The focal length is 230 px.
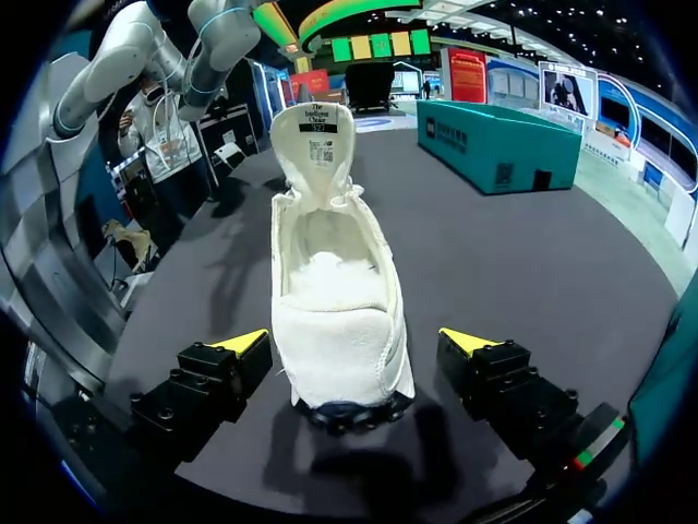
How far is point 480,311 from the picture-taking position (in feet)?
0.629

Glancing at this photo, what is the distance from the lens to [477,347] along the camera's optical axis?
81 mm

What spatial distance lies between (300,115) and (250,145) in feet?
8.692

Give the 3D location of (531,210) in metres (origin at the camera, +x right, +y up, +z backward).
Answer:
(0.303, 0.070, -0.305)

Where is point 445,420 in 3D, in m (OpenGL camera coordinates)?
(0.066, -0.123, -0.125)

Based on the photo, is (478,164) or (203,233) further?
(203,233)

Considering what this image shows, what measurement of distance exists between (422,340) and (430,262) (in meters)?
0.098

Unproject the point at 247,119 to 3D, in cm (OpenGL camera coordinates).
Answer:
(-123.3, 151.5, -215.3)

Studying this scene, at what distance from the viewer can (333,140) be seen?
175 mm

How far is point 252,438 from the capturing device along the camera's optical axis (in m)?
0.124

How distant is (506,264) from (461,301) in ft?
0.278

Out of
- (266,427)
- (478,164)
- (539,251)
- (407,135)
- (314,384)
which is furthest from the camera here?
(407,135)

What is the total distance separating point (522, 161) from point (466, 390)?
411mm

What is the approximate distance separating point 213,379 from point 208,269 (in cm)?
29.1

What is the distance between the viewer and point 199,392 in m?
0.048

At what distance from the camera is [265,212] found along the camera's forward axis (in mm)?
400

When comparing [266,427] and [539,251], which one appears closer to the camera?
[266,427]

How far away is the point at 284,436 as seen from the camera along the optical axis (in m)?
0.128

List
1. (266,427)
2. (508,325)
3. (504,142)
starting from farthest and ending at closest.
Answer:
(504,142), (508,325), (266,427)

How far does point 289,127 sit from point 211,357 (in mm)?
176

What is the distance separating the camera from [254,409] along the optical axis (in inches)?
5.69

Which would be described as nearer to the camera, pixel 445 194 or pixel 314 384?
pixel 314 384

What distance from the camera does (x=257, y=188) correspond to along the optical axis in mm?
508
